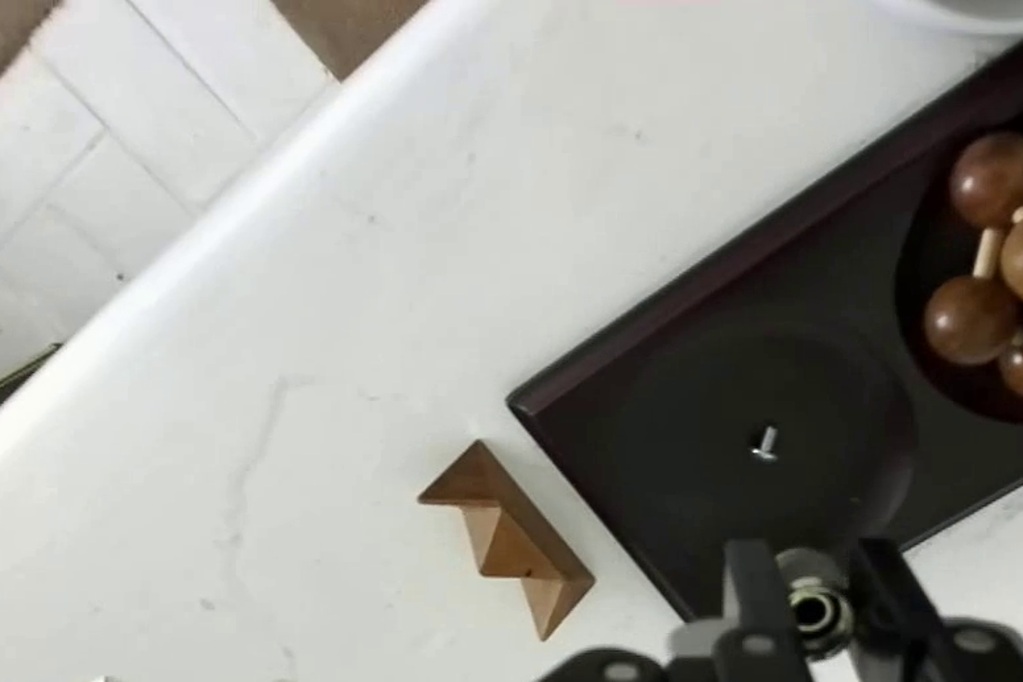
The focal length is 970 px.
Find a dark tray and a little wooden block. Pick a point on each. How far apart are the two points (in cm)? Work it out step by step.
Dark tray: pixel (637, 490), depth ≈ 30.0 cm
Little wooden block: pixel (517, 541), depth ≈ 29.6 cm
Difference across the image ≈ 4.0 cm
Depth difference = 30.0 − 29.6 = 0.4 cm
Straight-line distance = √(difference across the image² + depth difference²) = √(4.0² + 0.4²) = 4.0 cm
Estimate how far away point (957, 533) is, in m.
0.315
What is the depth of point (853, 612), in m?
0.163
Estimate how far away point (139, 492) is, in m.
0.314
